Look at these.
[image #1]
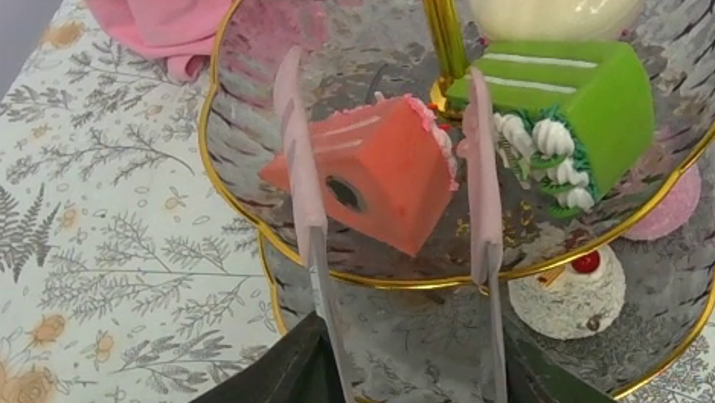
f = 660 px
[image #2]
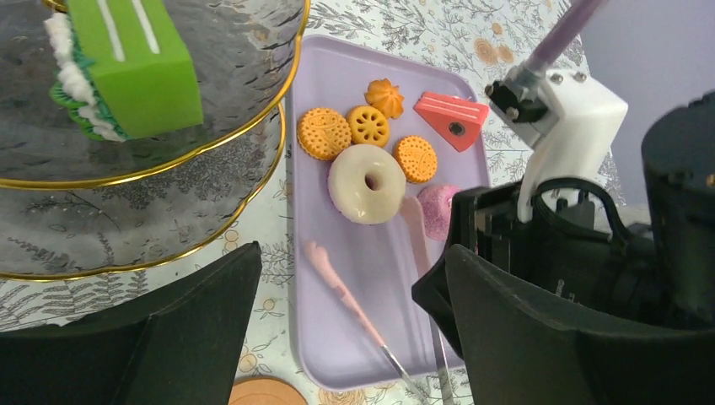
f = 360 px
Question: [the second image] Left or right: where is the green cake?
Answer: Left

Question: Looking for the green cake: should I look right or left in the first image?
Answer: Right

